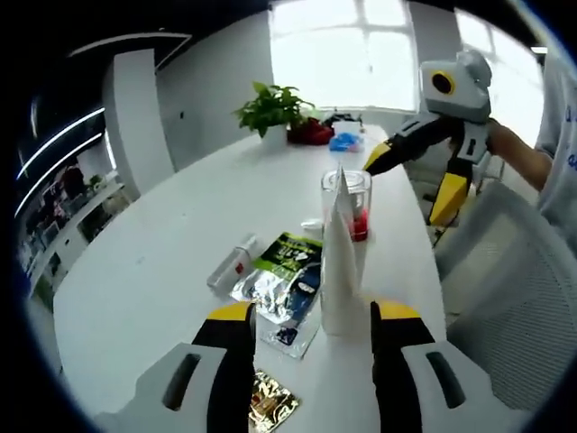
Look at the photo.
<question>What's the depth to the spot at pixel column 218, row 199? Give it in cm.</question>
<answer>51.4 centimeters</answer>
<question>What's the depth to the sachets at column 284, row 280? Give it in cm.</question>
<answer>26.4 centimeters</answer>
<question>What's the depth to the spot at pixel column 450, row 165? Give it in cm.</question>
<answer>12.9 centimeters</answer>
<question>What's the depth to the spot at pixel column 283, row 204? Give it in cm.</question>
<answer>44.8 centimeters</answer>
